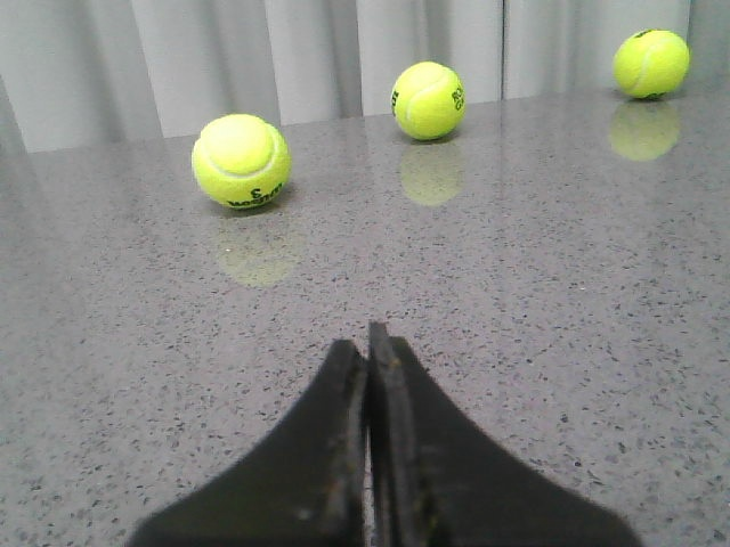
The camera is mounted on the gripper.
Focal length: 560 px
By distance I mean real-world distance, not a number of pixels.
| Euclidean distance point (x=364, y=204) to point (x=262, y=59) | 303 mm. |
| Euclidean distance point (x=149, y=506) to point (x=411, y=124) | 397 mm. |
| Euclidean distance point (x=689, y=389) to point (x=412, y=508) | 175 mm. |
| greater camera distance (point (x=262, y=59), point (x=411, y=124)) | Point (x=262, y=59). |
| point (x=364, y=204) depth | 400 mm. |
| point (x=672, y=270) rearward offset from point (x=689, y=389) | 70 mm. |
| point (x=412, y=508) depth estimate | 70 mm. |
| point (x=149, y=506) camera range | 186 mm. |
